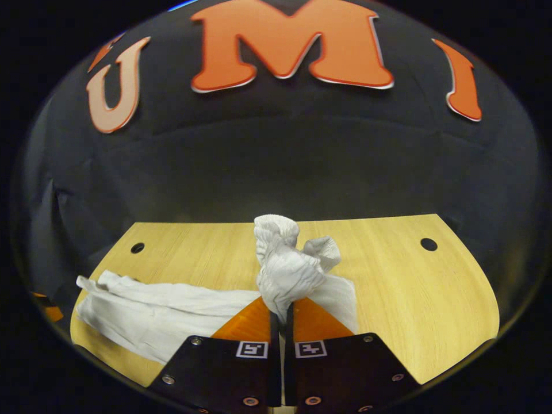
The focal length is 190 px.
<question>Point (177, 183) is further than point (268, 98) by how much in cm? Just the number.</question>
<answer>15.5</answer>
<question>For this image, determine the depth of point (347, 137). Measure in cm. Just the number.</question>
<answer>32.0</answer>
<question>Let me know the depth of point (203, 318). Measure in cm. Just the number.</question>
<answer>27.6</answer>
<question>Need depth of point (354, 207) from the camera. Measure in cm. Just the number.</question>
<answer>46.4</answer>
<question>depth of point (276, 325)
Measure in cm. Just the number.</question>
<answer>8.9</answer>
